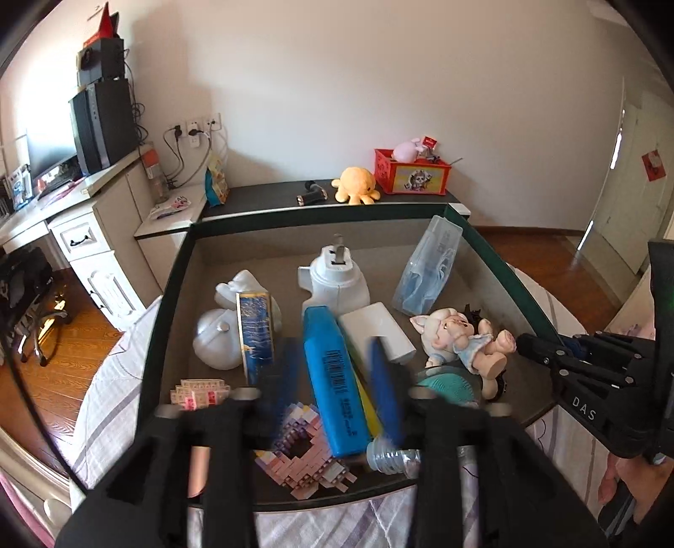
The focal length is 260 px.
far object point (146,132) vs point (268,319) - Point (146,132)
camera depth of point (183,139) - 92.6 centimeters
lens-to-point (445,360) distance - 15.9 centimeters
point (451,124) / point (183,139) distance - 134.4 centimeters
